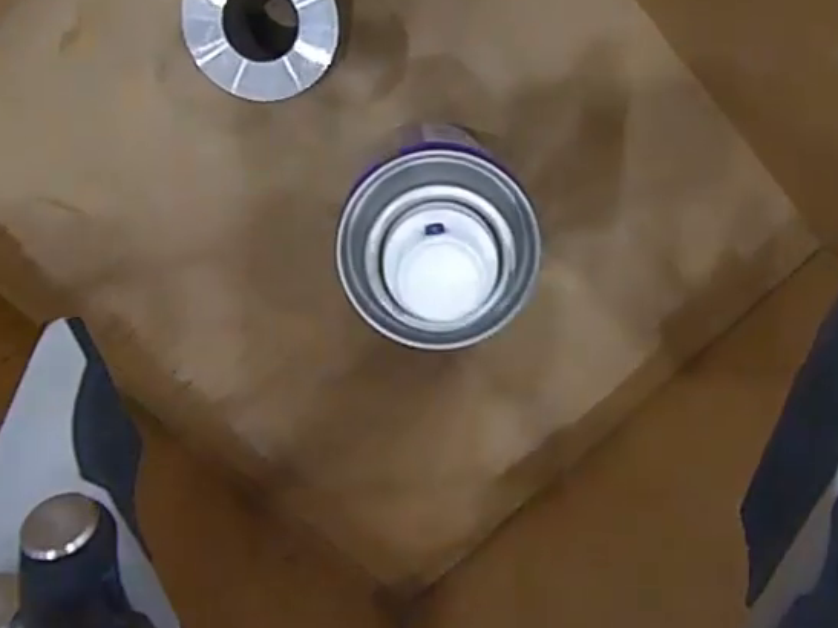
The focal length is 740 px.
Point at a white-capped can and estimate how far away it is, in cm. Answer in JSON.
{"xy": [435, 228], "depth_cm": 14.1}
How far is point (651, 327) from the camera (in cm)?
27.5
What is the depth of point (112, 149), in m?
0.238
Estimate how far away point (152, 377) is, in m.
0.260
